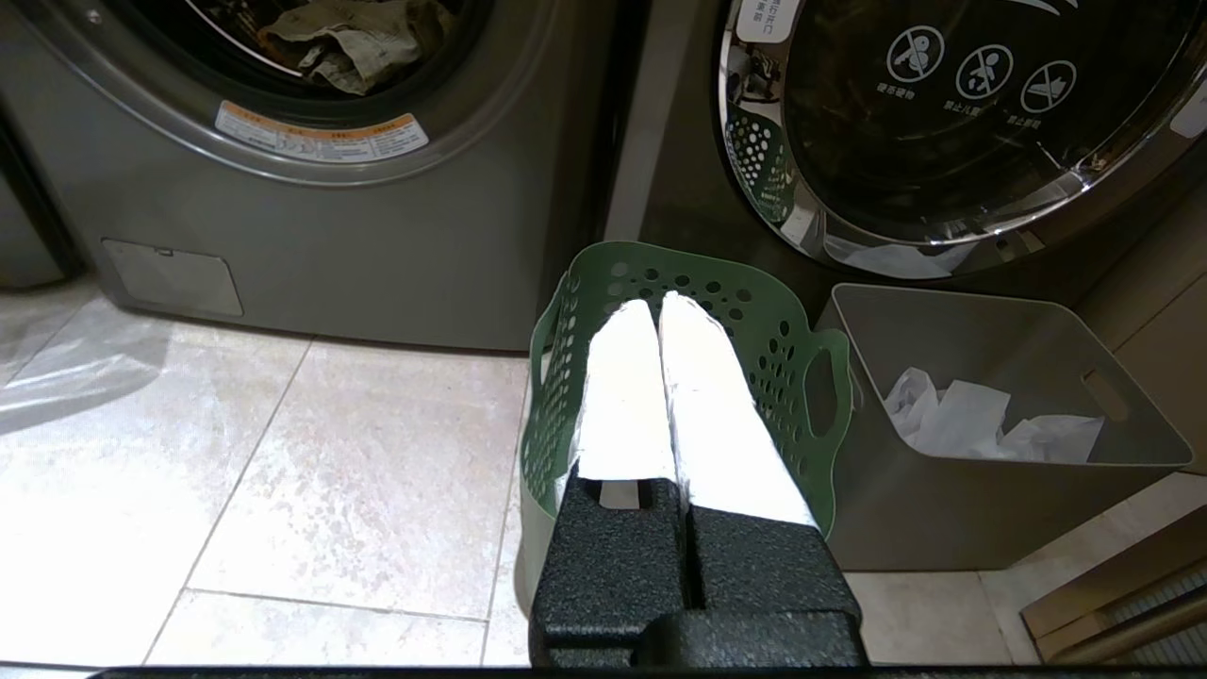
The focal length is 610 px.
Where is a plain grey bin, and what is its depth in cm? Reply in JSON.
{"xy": [932, 512], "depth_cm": 68.9}
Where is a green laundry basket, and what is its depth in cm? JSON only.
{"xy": [622, 272], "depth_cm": 73.8}
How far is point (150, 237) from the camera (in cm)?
79.5
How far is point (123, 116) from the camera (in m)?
0.680
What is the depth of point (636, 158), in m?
0.730
